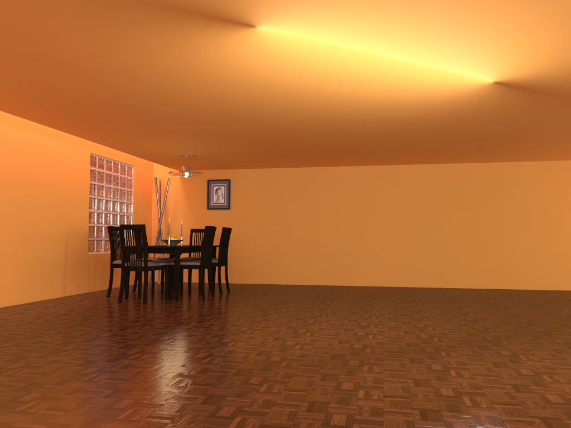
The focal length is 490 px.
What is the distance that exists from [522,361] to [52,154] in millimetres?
4927

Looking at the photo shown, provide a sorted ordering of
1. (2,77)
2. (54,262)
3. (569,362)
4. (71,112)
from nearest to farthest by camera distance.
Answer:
(569,362) → (2,77) → (71,112) → (54,262)

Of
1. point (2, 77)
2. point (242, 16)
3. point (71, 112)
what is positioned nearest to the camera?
point (242, 16)

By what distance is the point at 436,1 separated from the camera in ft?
7.27

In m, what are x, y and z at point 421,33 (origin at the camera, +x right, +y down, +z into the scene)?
(0.70, -0.94, 2.56)

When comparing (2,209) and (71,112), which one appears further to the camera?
(2,209)

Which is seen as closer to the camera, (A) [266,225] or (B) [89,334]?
(B) [89,334]

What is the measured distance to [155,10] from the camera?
7.60 ft

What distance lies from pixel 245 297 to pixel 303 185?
2.31 m

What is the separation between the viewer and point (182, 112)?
4.15 metres

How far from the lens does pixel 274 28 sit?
2.51 metres

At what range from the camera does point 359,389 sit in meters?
2.14

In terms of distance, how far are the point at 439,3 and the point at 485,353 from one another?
191cm

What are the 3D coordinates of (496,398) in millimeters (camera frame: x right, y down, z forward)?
(860, 753, 2014)

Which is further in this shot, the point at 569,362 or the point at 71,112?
the point at 71,112

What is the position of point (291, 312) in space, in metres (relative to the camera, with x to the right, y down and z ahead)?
(0.05, 0.88, 4.42)

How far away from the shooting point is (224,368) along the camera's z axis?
2.47m

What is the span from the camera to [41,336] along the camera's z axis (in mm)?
3285

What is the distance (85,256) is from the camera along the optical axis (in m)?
5.97

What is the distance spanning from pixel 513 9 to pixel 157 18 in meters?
1.68

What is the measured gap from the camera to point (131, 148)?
5797 mm

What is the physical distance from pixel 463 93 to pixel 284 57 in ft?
4.88

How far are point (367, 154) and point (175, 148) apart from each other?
92.2 inches
